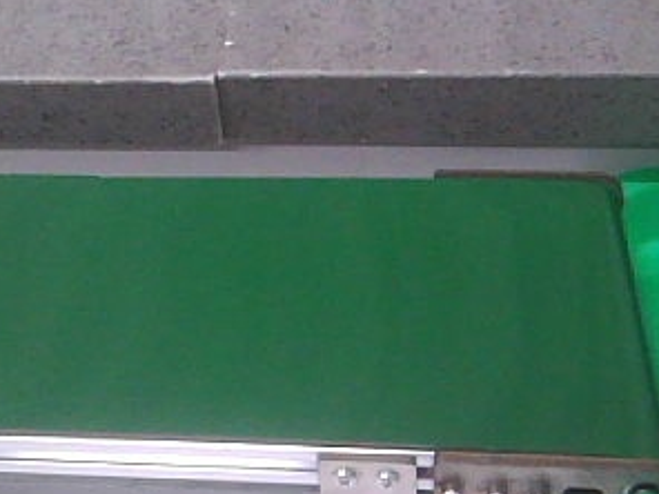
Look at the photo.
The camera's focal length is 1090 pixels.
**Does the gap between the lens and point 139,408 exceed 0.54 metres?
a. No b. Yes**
a

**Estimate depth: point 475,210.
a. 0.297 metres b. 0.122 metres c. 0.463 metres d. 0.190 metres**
c

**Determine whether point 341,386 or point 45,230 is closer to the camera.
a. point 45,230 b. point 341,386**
b

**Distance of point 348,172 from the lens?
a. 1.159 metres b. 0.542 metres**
b

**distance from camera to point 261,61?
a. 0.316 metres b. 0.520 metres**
b

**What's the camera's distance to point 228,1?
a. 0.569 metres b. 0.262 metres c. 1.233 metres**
a

